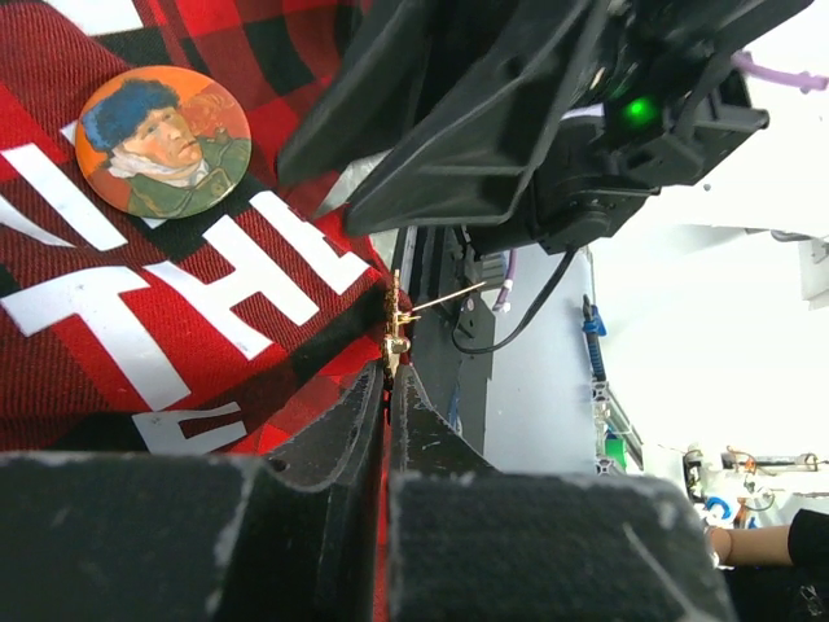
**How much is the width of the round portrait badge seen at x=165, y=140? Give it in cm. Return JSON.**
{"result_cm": 4.3}

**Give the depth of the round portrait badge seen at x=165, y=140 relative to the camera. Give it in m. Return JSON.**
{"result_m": 0.132}

